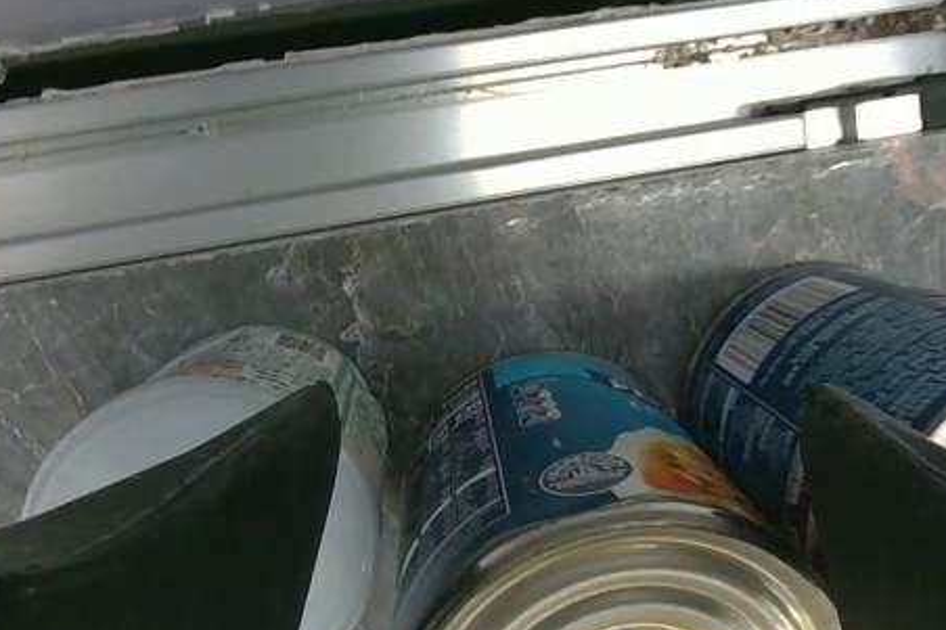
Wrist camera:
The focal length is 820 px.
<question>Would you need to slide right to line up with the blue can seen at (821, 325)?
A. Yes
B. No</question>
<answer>A. Yes</answer>
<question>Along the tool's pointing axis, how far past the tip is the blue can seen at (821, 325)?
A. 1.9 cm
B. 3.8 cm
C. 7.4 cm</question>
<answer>B. 3.8 cm</answer>
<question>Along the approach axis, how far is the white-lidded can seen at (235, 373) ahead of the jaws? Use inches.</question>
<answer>0.6 in</answer>
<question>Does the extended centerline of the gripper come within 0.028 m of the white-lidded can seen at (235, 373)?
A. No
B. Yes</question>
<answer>A. No</answer>
